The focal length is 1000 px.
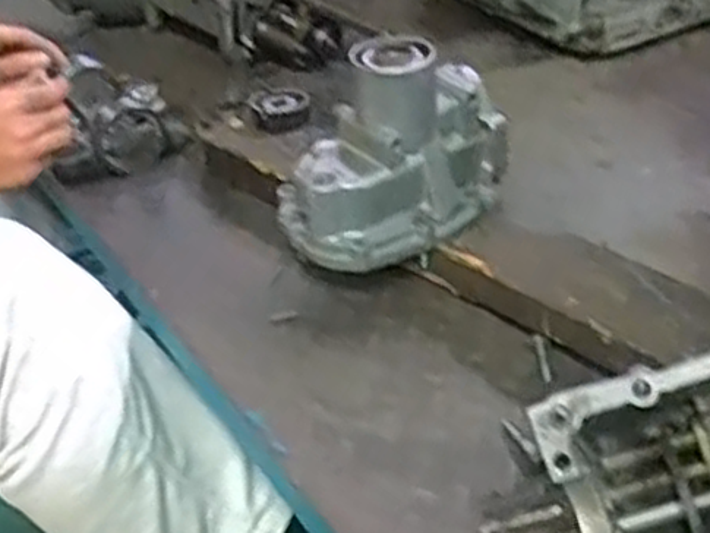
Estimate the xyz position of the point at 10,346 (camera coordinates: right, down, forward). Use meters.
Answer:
(-0.249, 0.058, 0.735)

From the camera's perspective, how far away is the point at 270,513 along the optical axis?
921 millimetres

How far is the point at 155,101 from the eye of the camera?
3.336 feet

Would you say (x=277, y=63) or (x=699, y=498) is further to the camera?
(x=277, y=63)

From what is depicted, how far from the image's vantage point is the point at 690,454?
54.3cm

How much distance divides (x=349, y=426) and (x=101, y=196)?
0.41m

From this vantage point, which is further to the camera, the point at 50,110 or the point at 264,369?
the point at 50,110

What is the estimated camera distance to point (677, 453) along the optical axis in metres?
0.54

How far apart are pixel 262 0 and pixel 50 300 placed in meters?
0.53

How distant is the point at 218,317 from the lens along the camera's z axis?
81.4cm

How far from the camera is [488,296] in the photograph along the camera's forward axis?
0.76 meters

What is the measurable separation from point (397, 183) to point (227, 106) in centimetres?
33.9

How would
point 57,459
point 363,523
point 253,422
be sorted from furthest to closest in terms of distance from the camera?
point 57,459 → point 253,422 → point 363,523

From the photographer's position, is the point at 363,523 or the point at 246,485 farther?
the point at 246,485

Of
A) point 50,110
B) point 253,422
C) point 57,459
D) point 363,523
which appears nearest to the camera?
point 363,523

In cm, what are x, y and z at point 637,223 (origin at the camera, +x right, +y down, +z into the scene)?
(24.0, -3.7, 84.2)

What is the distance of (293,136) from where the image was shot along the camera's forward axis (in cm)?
98.2

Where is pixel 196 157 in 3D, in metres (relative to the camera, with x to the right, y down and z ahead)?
(-0.154, -0.107, 0.985)

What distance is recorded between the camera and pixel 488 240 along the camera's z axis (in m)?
0.79

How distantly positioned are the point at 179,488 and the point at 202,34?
0.59m

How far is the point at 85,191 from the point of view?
97.8cm

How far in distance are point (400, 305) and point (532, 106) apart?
404 millimetres

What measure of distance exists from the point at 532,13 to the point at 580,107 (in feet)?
0.42
